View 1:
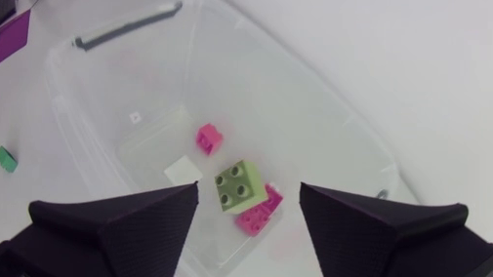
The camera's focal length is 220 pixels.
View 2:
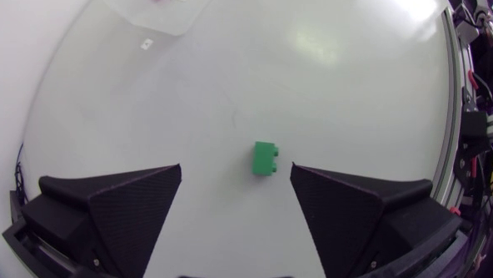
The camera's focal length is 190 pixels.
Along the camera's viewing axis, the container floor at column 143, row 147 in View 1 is 296 mm out.
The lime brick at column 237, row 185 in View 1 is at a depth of 257 mm.
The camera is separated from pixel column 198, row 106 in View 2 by 224 mm.
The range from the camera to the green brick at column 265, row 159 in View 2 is 180 mm.
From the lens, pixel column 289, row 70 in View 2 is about 218 mm away.
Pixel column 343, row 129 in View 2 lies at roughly 206 mm from the camera.
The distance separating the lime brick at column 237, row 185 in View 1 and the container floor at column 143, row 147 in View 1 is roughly 147 mm.
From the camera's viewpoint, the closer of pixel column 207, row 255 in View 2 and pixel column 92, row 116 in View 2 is pixel column 207, row 255 in View 2.
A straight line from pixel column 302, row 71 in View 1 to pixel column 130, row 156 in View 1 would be 403 mm long.
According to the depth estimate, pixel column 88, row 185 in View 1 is 243 mm from the camera.
